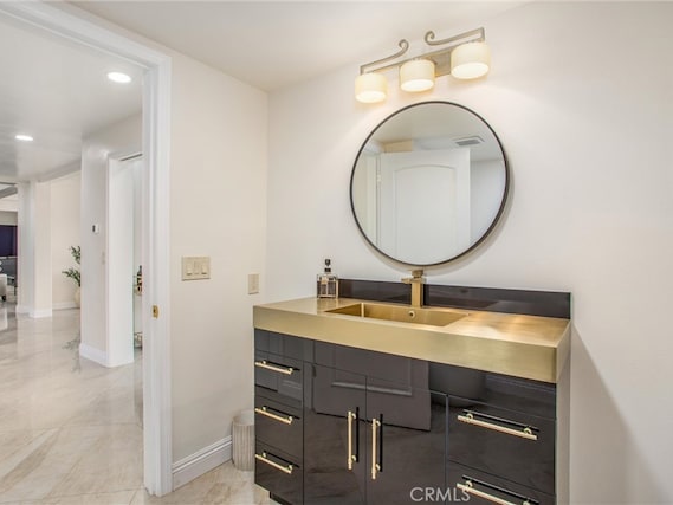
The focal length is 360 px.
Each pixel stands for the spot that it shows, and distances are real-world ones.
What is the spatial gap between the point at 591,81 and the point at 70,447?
327 cm

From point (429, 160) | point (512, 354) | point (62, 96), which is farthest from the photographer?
point (62, 96)

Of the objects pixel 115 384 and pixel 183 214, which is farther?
pixel 115 384

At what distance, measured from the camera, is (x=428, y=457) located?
3.90 feet

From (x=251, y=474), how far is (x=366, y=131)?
196cm

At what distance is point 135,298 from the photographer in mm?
4340

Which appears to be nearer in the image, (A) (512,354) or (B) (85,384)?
(A) (512,354)

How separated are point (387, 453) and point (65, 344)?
4747mm

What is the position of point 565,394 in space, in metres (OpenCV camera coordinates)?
(0.80, 0.50, 1.27)

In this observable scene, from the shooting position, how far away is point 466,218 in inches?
64.4

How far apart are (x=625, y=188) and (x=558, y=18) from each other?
2.37 ft

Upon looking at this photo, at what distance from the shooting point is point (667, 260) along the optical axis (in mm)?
1240

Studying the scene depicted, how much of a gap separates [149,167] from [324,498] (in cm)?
170

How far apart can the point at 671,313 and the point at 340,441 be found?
1.25 m

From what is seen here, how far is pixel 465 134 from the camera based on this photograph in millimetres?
1636

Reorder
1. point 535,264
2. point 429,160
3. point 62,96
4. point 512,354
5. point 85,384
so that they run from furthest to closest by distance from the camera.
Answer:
1. point 85,384
2. point 62,96
3. point 429,160
4. point 535,264
5. point 512,354

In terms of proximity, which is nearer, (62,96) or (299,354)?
(299,354)

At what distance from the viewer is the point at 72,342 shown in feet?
14.9

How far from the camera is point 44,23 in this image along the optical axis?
141cm

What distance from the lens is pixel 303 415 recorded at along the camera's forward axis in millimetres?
1495

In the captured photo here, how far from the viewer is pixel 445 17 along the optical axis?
61.5 inches

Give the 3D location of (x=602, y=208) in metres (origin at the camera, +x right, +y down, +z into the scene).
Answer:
(0.99, -0.16, 1.35)

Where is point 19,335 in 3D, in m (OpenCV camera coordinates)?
(-4.31, 1.12, 4.90)
